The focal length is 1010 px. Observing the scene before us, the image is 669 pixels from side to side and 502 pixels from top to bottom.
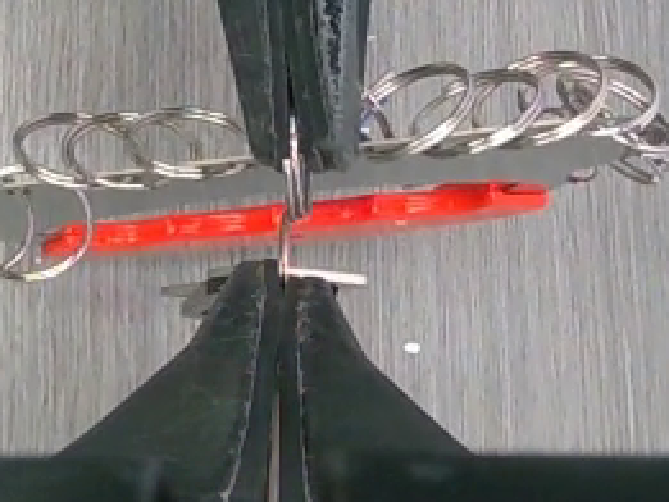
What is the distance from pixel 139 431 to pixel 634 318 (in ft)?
1.11

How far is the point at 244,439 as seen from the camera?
8.5 centimetres

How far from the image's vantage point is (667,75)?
41.2 cm

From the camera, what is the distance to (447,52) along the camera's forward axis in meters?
0.38

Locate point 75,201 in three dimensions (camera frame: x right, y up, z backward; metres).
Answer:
(-0.047, 0.009, -0.179)

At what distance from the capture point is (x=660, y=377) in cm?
40.1

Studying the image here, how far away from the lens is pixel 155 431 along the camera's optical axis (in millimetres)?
86

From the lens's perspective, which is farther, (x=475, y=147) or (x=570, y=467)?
(x=475, y=147)

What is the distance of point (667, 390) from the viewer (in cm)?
40.2

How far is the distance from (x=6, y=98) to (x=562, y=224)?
0.690 ft

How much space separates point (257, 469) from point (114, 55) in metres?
0.28

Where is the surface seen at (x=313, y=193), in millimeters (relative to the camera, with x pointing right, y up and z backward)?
(-4, 10, -168)

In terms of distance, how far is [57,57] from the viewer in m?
0.33

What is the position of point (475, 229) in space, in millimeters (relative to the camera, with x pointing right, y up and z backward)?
(52, 9, -379)

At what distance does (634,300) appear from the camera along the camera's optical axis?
399 mm

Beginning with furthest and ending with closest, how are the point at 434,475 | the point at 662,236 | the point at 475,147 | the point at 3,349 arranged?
the point at 662,236
the point at 3,349
the point at 475,147
the point at 434,475

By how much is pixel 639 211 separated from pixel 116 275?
0.680ft

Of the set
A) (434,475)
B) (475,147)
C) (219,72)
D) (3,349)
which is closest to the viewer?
(434,475)

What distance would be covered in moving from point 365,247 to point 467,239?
41mm

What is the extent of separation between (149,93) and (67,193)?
0.544 feet

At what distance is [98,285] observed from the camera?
32.9cm

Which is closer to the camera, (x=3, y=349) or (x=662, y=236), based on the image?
(x=3, y=349)
